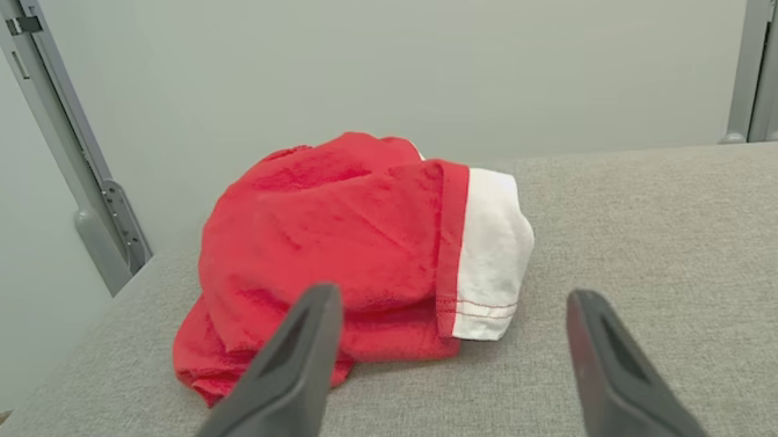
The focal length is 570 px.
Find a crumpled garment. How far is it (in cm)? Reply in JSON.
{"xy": [344, 225], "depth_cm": 28.5}
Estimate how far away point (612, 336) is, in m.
0.09
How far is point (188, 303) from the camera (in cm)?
36.3
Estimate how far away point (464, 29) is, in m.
0.76
